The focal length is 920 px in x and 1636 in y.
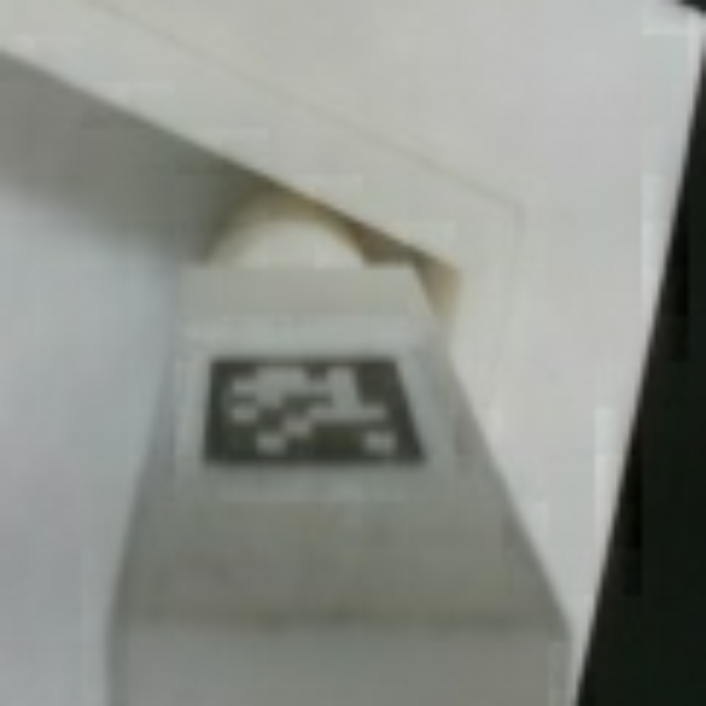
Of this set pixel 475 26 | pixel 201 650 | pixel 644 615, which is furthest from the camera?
pixel 644 615

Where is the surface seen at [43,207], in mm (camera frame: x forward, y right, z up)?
(146, -50, 13)

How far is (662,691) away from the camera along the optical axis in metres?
0.172

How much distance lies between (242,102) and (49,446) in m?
0.054

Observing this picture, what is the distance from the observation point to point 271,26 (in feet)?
0.397

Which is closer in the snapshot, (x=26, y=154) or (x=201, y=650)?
(x=201, y=650)

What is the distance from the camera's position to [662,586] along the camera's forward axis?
0.169 m

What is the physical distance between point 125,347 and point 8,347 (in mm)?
19

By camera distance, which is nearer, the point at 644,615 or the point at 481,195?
the point at 481,195

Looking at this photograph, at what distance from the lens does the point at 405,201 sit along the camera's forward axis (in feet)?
0.413

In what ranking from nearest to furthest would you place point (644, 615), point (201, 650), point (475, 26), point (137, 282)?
point (201, 650)
point (475, 26)
point (137, 282)
point (644, 615)

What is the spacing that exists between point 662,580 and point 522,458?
0.162 feet

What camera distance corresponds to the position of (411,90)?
0.408 ft

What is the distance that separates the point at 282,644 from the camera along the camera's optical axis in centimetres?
6.2

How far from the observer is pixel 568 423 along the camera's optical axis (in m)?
0.133

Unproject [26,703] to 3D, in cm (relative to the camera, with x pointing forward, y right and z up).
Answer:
(15.6, -5.7, -3.4)

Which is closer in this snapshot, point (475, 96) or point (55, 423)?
point (475, 96)

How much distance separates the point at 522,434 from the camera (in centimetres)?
13.3

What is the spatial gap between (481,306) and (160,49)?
4.8cm

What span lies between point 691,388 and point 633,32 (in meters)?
0.051

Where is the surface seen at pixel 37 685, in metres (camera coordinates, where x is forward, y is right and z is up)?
(0.156, -0.055, -0.033)

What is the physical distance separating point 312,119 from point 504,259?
2.9 cm

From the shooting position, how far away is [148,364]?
0.495 ft
